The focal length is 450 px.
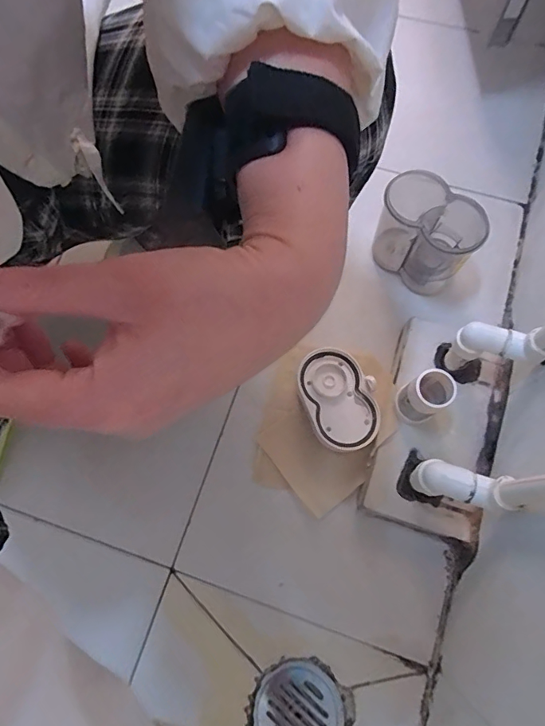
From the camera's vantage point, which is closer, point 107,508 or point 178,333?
point 178,333

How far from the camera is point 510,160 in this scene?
0.691 metres

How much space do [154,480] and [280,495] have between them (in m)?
0.154

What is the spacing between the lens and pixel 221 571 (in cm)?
52.1

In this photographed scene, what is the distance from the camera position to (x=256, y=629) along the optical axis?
0.501 m

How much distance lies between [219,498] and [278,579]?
114 millimetres

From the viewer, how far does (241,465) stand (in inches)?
21.82

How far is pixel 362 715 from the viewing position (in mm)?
473

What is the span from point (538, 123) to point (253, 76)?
0.708 metres

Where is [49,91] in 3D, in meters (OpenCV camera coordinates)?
(-0.112, -0.137, 0.228)

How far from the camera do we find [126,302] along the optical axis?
0.496 feet

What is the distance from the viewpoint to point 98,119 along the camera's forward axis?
332 millimetres

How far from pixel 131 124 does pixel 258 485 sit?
0.400 m

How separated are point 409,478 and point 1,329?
0.430 metres

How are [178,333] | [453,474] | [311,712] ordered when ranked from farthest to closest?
[311,712], [453,474], [178,333]

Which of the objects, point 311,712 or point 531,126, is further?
point 531,126

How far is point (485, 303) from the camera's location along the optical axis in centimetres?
60.1

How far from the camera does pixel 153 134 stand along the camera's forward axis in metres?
0.312

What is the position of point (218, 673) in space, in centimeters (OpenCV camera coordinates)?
(-5.8, 33.4, 48.6)

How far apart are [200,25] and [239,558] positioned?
19.73 inches

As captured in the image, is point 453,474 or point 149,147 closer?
point 149,147

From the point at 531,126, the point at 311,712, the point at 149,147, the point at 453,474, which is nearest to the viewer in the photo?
the point at 149,147

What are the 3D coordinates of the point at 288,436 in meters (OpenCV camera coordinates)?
(0.019, 0.091, 0.560)
